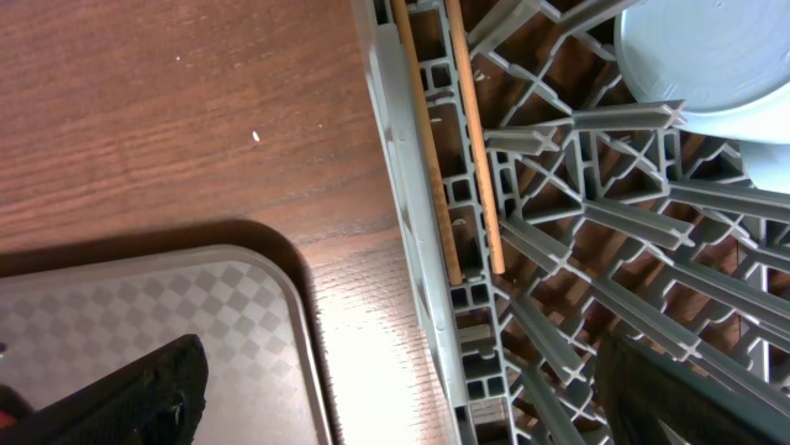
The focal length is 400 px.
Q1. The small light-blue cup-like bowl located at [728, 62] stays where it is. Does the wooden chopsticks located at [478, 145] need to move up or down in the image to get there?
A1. Up.

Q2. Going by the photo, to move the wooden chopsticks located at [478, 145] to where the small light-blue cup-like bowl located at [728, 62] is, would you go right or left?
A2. Right.

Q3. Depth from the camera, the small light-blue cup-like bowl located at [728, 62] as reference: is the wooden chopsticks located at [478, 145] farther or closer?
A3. Farther.

